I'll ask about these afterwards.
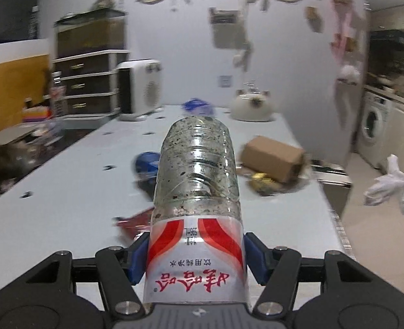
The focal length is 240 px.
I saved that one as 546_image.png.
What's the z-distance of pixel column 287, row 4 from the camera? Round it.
86 centimeters
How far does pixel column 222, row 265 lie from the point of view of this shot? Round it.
10 centimeters
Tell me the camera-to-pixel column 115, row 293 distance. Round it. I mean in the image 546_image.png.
6 centimeters
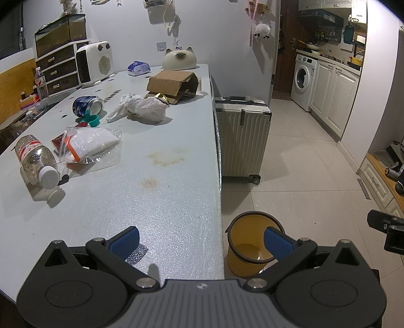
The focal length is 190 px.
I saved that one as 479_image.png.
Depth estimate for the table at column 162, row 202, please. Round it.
22 centimeters
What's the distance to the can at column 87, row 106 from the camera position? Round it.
38 centimeters
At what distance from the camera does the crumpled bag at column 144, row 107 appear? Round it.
35 centimeters
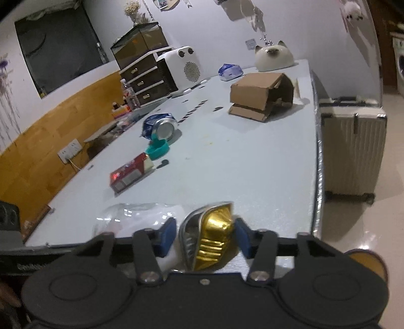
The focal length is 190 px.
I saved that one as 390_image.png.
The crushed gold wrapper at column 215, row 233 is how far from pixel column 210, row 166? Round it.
16 centimeters
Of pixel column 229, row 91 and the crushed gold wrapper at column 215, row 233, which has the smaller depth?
the crushed gold wrapper at column 215, row 233
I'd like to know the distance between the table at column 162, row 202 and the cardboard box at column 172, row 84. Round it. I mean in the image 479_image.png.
35 centimeters
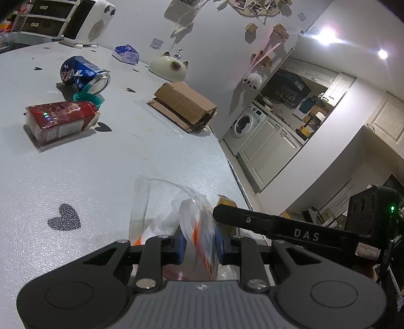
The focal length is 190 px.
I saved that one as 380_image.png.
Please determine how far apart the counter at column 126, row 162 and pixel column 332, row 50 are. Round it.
237 centimeters
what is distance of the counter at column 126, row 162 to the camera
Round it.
21 centimeters
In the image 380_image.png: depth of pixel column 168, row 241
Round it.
10 centimeters
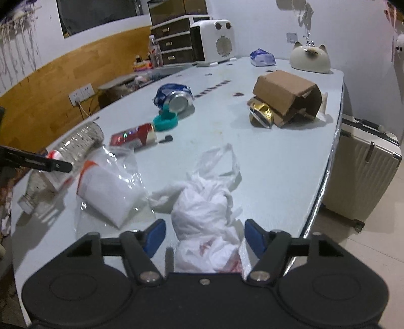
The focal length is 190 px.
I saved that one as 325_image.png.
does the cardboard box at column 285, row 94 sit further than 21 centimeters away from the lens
yes
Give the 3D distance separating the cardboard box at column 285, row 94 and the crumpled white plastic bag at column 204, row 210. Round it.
26 centimeters
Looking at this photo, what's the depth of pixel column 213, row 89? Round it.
50 centimeters
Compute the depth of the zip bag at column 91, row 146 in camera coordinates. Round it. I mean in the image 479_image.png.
27 centimeters
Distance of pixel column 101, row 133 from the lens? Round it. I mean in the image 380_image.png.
22 centimeters
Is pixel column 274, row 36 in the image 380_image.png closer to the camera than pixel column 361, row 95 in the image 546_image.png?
yes
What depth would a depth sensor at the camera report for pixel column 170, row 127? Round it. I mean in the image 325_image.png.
35 centimeters
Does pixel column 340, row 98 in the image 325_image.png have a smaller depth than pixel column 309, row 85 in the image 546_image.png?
yes
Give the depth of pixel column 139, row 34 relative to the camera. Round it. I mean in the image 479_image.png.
80 centimeters
